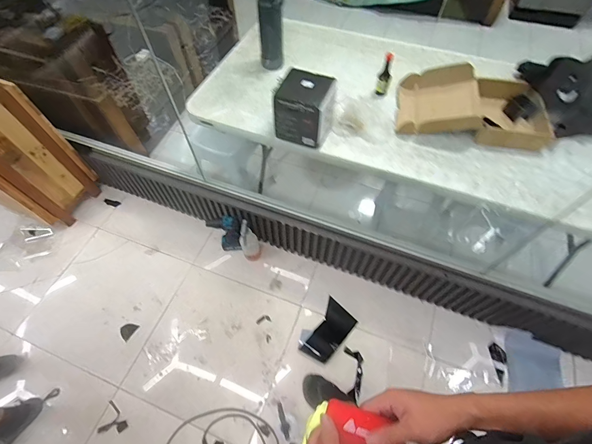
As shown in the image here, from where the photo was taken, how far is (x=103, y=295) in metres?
1.52

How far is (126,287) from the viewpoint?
1.54 meters

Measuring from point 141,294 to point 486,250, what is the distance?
1844mm

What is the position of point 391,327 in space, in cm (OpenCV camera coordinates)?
(44.7, 49.2, 142.5)

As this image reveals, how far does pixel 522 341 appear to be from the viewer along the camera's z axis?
4.338ft

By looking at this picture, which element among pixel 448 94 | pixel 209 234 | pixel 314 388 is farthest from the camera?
pixel 209 234

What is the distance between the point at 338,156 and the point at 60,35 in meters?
1.36

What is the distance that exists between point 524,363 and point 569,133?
3.118 ft

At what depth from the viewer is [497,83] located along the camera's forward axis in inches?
42.08

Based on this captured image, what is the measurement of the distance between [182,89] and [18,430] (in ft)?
6.38

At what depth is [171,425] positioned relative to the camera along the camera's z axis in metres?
1.23

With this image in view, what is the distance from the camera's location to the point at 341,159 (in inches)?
40.60

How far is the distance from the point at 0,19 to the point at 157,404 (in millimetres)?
1882

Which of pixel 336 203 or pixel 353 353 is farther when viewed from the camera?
pixel 336 203

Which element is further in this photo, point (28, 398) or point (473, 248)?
point (473, 248)

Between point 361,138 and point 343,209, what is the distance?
0.89 m

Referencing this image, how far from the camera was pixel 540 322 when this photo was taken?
3.887 feet

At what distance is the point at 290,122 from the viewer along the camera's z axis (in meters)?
0.96

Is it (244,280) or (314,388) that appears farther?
(244,280)

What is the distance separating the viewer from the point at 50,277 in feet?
5.20

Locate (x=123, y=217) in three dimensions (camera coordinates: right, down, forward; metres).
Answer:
(-0.978, -0.026, 1.724)

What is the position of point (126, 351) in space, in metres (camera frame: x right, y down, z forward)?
(-0.763, 0.586, 1.373)

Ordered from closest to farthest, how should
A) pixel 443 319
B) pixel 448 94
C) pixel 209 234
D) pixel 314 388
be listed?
pixel 448 94, pixel 314 388, pixel 443 319, pixel 209 234
